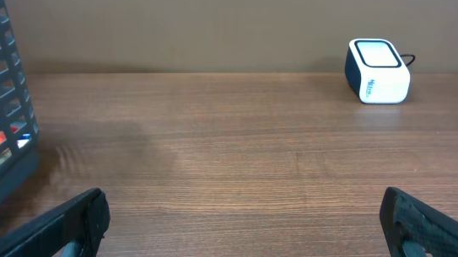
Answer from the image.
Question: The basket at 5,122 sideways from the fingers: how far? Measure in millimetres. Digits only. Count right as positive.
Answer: -258

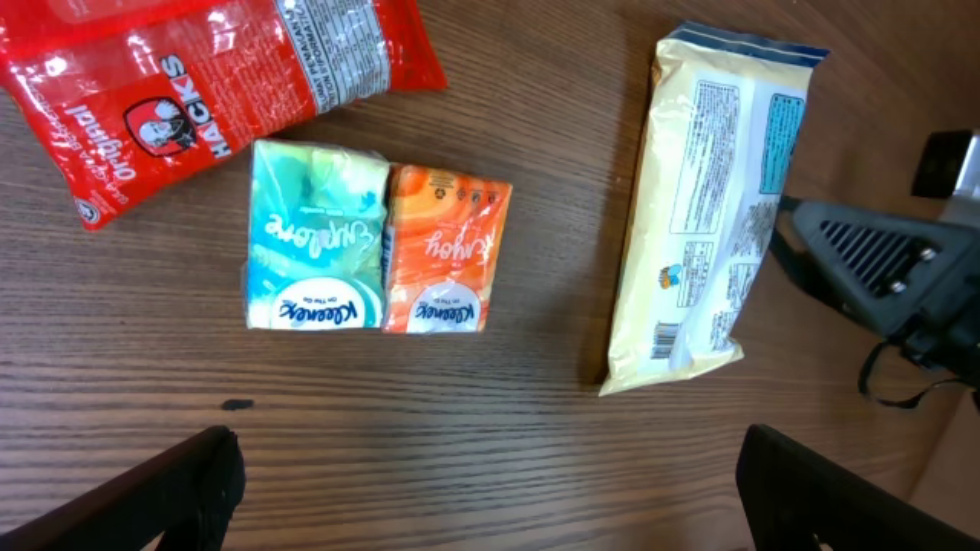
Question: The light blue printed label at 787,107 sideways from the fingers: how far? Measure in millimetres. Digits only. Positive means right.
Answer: 181

